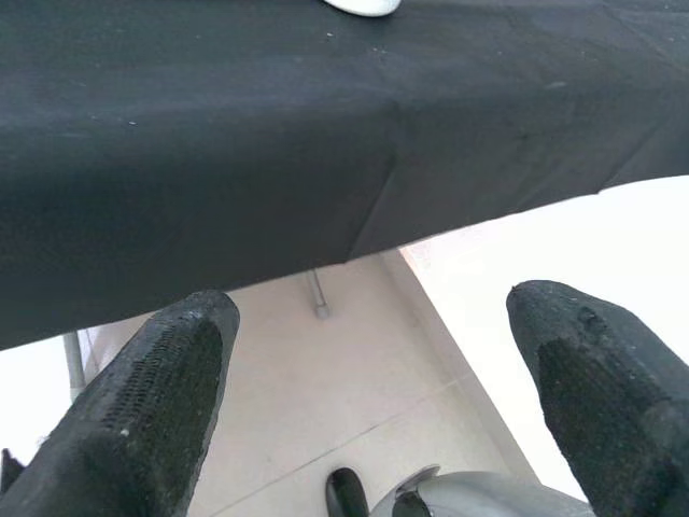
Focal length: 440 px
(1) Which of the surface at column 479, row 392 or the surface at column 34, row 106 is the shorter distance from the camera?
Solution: surface at column 34, row 106
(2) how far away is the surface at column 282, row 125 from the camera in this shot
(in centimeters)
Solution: 18.0
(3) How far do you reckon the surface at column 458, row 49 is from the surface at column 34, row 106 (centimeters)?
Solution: 19.3
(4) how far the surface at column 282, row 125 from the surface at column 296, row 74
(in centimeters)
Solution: 2.3
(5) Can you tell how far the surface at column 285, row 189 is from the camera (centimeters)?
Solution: 20.2
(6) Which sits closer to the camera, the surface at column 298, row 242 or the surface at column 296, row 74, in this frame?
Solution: surface at column 296, row 74
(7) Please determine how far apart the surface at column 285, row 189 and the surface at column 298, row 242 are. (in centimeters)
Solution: 4.4
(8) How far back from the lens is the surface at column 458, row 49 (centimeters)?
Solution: 23.3
